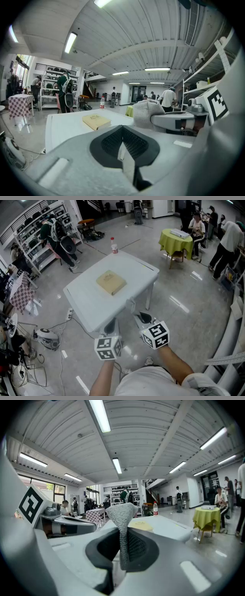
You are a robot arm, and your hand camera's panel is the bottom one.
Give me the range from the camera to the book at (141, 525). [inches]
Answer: Depth: 20.2 in.
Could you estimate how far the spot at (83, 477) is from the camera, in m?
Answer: Around 3.567 m.
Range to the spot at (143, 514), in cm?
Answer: About 388.1 cm from the camera.
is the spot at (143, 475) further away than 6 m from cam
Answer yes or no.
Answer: no
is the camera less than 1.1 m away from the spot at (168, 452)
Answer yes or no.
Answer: no
